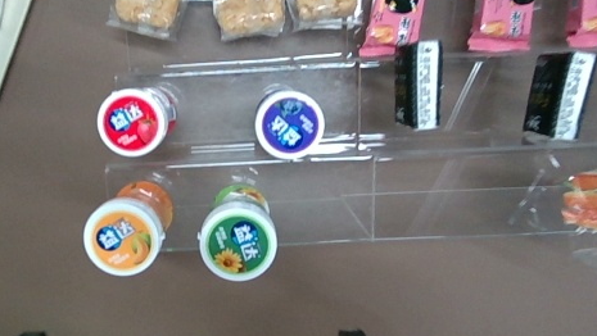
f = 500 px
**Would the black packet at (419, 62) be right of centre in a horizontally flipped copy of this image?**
no

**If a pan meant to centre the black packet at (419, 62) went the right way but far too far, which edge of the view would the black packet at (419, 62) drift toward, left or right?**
left

